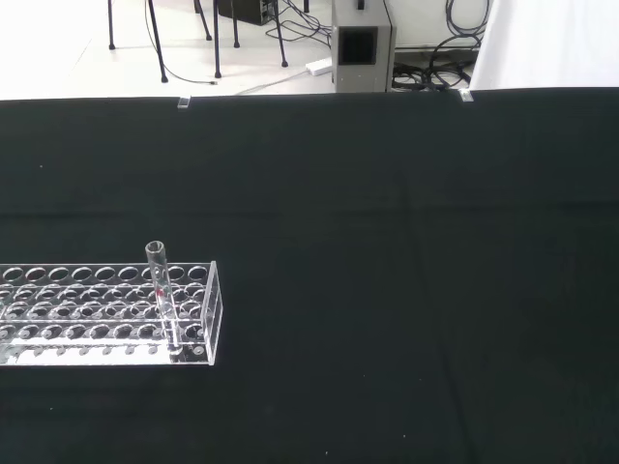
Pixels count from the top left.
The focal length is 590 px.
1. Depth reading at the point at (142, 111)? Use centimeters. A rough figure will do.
102 cm.
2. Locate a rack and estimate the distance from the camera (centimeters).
(97, 315), 65 cm
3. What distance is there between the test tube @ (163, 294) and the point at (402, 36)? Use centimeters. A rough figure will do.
206 cm.
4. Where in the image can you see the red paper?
Red paper not found.
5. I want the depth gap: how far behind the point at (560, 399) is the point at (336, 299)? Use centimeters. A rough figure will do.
10 cm.
